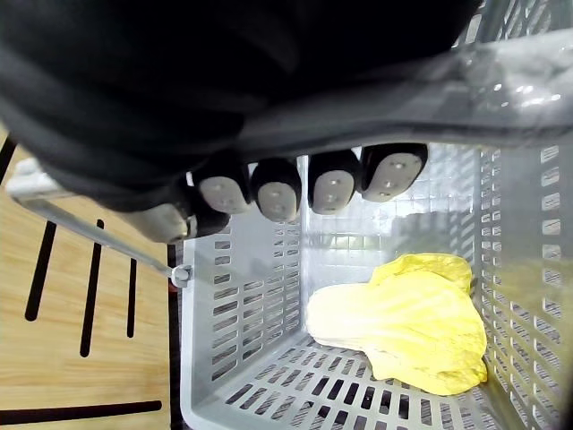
(1) camera-to-point column 361, row 385 minus camera-to-point column 36, row 123?
Options: 0.763 meters | 0.383 meters | 0.193 meters | 1.517 meters
Solution: 0.193 meters
(2) camera to point column 150, row 203 distance pls
Options: 0.153 meters | 0.074 meters
Solution: 0.074 meters
(3) Can you see whether point column 346, row 212 or point column 430, row 292 is farther from the camera?
Options: point column 430, row 292 | point column 346, row 212
Solution: point column 346, row 212
(4) Roughly how far is point column 361, row 385 from point column 467, row 318 in the actual scene?
Options: 0.118 meters | 0.241 meters
Solution: 0.118 meters
